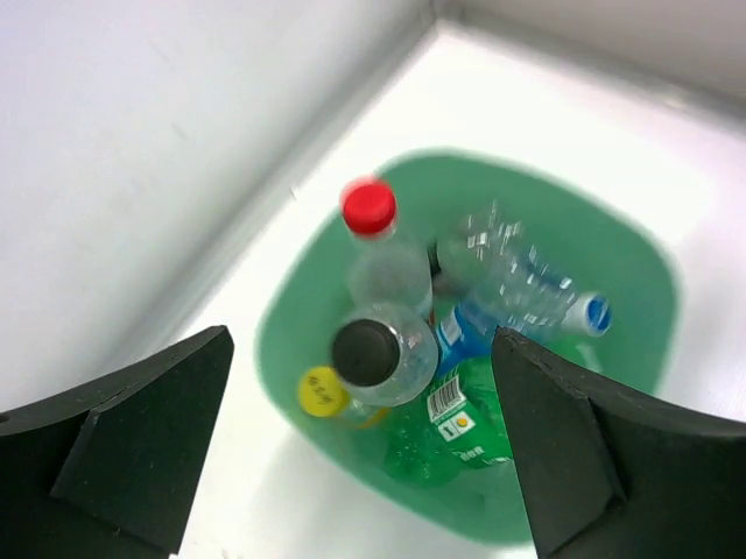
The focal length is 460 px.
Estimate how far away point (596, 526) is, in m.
0.079
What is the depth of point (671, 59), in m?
0.636
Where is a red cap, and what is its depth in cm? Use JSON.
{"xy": [368, 200], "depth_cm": 26.6}
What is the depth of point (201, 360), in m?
0.126
